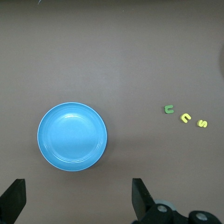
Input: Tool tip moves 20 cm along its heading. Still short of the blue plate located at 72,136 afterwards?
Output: Yep
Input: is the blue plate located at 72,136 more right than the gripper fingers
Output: Nope
